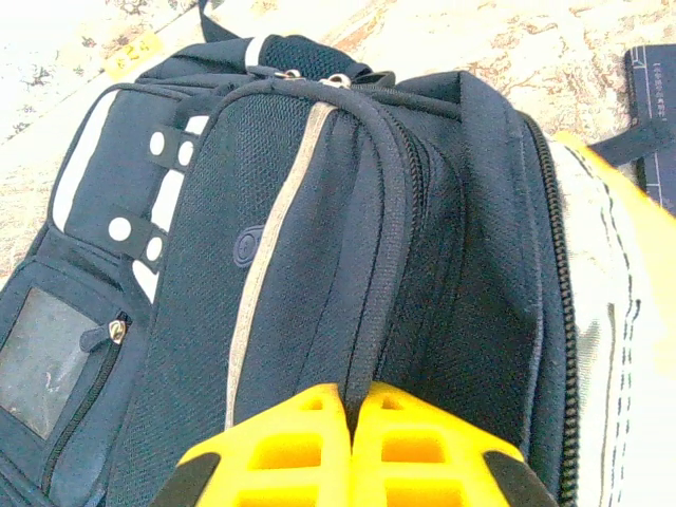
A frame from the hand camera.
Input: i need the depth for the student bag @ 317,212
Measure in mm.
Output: 112 millimetres.
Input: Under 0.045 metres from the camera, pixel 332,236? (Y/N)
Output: N
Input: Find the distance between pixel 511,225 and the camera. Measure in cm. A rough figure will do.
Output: About 9 centimetres.
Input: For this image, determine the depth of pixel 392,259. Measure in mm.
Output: Roughly 86 millimetres from the viewpoint.
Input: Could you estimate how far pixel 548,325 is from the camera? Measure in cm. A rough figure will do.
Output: Close to 9 centimetres.
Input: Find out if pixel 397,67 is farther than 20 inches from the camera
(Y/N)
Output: N
